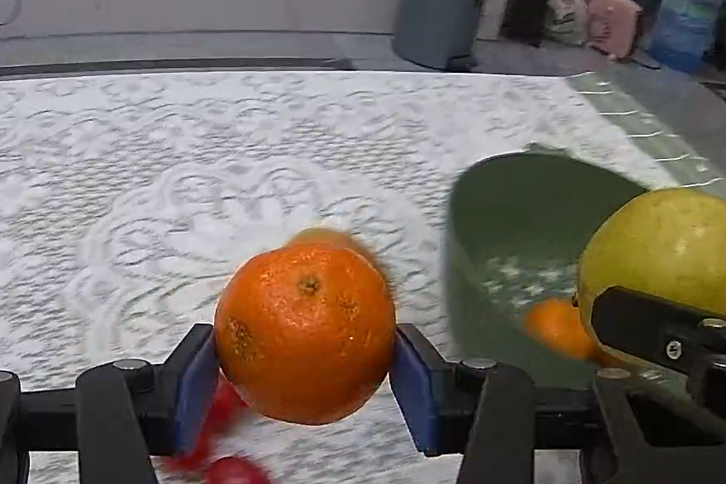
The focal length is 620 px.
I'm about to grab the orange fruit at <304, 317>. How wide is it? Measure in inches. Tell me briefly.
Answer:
To fit around the orange fruit at <304, 317>, the fingers should spread 1.6 inches.
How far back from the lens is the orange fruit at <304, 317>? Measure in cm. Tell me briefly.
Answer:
From the viewpoint of this photo, the orange fruit at <304, 317> is 13.1 centimetres away.
